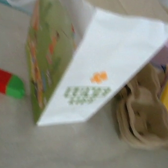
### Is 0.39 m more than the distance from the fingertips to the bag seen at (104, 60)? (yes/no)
Yes.

